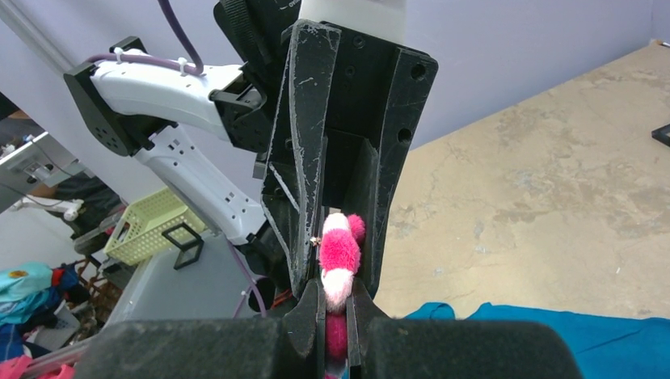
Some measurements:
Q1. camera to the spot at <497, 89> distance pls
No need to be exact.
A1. ~0.73 metres

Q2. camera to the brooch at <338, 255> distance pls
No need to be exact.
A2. ~0.13 metres

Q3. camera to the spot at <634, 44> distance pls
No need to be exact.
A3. ~0.68 metres

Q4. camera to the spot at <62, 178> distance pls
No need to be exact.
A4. ~1.16 metres

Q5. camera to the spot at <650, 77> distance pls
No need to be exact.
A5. ~0.59 metres

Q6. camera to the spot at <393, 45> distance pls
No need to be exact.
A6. ~0.18 metres

